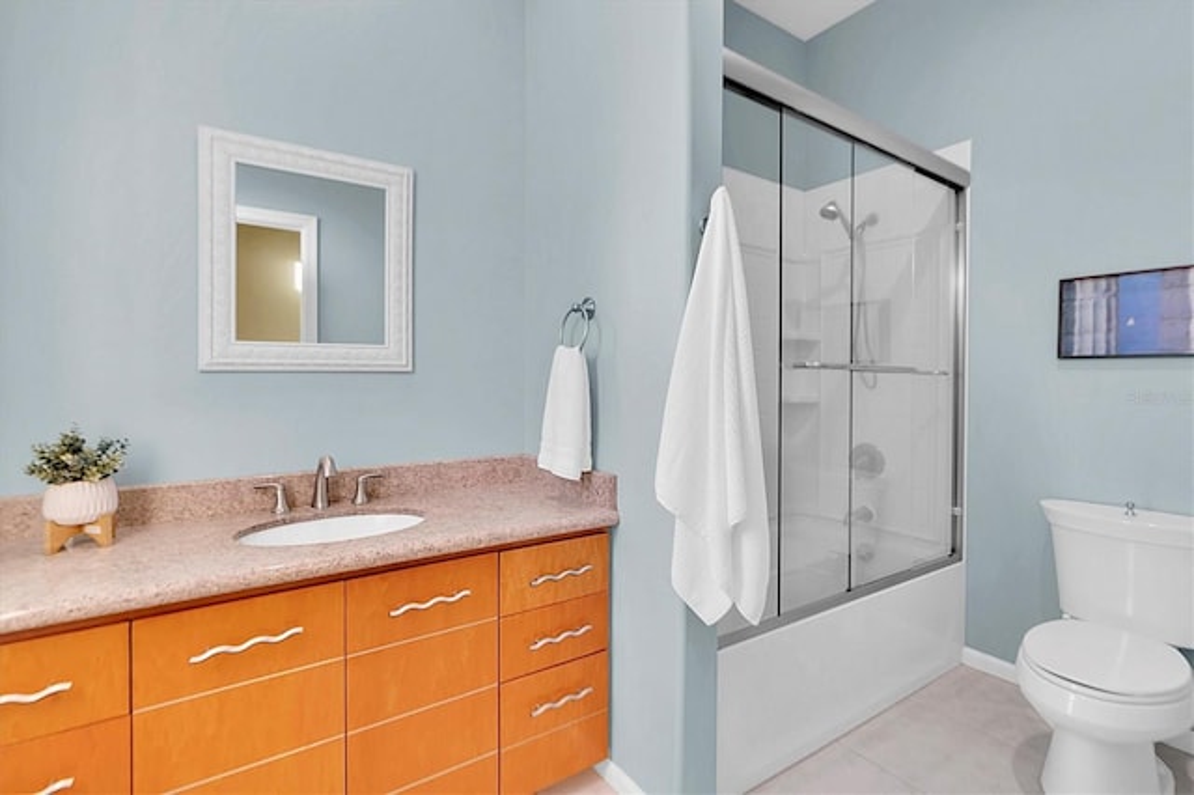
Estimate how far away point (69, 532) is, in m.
1.31
